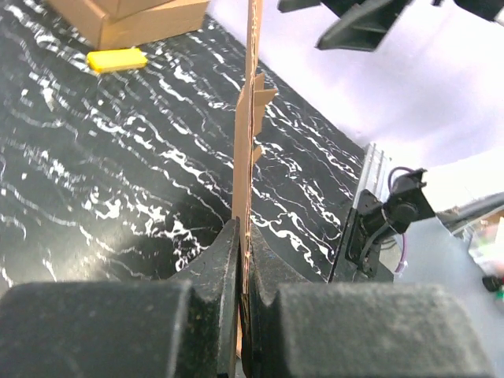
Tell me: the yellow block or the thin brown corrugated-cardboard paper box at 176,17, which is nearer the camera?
The yellow block.

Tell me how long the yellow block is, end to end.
9.2 cm.

